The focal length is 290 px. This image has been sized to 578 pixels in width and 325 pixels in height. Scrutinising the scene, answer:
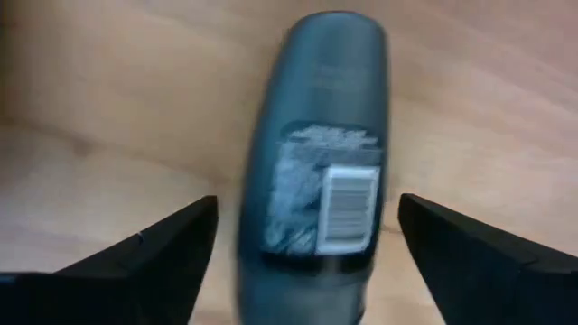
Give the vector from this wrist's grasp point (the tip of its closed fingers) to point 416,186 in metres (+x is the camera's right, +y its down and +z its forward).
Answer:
(0.048, -0.008, 0.023)

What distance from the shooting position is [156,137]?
96 millimetres

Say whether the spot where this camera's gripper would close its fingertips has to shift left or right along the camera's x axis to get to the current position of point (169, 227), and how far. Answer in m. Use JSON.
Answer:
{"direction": "left", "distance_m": 0.042}

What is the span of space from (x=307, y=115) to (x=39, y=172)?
97 millimetres

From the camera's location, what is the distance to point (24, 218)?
111 millimetres

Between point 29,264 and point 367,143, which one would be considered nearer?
point 367,143

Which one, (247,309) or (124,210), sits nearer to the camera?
(247,309)

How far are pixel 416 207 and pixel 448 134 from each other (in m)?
0.044

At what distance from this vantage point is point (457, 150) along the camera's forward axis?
0.124m

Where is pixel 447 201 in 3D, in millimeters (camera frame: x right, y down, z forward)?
(74, 18, 136)

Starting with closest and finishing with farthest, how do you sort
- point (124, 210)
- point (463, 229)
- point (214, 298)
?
point (463, 229), point (124, 210), point (214, 298)

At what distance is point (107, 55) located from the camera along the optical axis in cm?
8.3

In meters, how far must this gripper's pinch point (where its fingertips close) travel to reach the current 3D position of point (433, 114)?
0.061

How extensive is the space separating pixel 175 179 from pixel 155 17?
52 millimetres

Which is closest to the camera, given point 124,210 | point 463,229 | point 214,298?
point 463,229

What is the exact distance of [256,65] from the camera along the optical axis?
0.281ft

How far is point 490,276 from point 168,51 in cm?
10.0

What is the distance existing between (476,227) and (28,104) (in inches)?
5.30

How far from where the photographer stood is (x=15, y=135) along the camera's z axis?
9.5 centimetres

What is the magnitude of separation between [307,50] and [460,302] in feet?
0.254

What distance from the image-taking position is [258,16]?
8.0cm

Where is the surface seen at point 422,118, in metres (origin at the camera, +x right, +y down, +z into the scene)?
(0.053, -0.018, 0.116)

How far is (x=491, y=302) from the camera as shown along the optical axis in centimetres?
6.7

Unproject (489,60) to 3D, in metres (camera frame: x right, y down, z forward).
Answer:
(0.075, -0.038, 0.108)

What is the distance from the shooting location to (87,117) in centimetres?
9.2

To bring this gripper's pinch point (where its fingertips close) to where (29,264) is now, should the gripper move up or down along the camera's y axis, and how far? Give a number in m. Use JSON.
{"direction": "down", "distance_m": 0.025}

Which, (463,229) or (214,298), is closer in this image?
(463,229)
